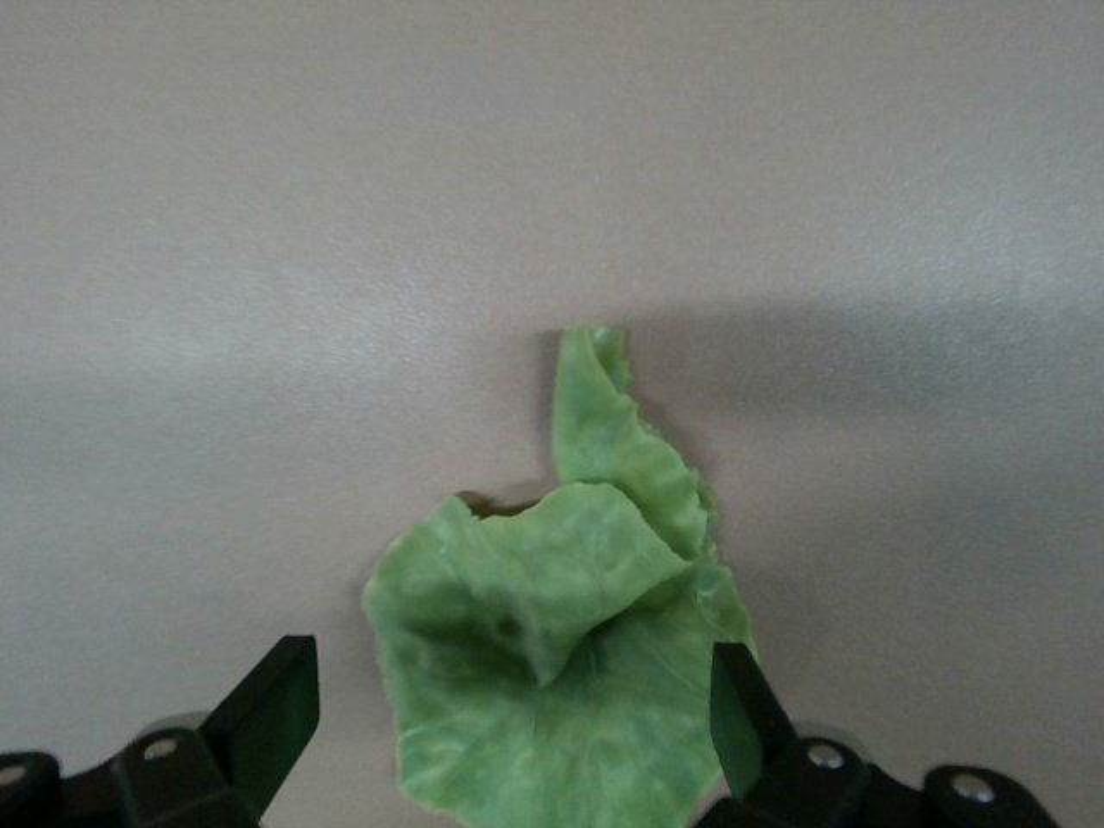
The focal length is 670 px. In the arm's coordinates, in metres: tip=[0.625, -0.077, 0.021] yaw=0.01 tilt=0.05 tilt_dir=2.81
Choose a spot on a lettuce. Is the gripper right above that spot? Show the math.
Lettuce: pixel (561, 664)
Going straight down, the gripper lands at: (521, 647)
Error right in the picture ≈ 0.011 m
Error up in the picture ≈ -0.005 m
Picture right, in the arm's axes = (cos(yaw), sin(yaw)) = (cos(0.01), sin(0.01)) = (1.000, 0.010)
Picture up, in the arm's axes = (-sin(yaw), cos(yaw)) = (-0.010, 1.000)
Move = error right · picture right + error up · picture up = 0.011 · (1.000, 0.010) + (-0.005) · (-0.010, 1.000) = (0.011, -0.005) m
Target = tip + move = (0.625, -0.077) + (0.011, -0.005) = (0.636, -0.082) m
Length of the move = √(0.011² + (-0.005)²) = 0.012 m
Lined up (within 0.02 m)? 0.012 < 0.02, so yes
